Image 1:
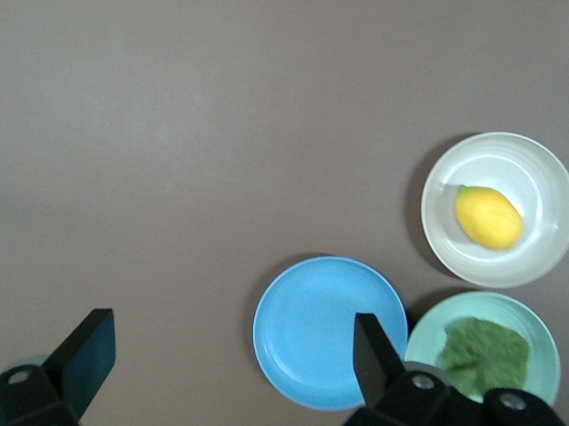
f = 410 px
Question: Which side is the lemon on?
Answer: Right

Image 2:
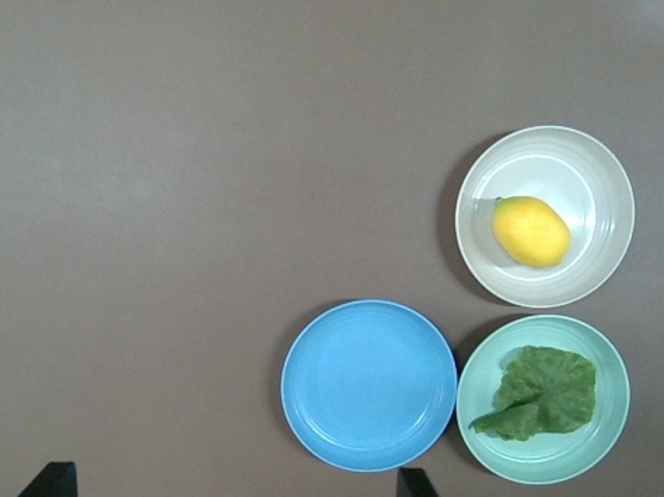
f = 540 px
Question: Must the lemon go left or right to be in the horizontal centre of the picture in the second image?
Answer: Left

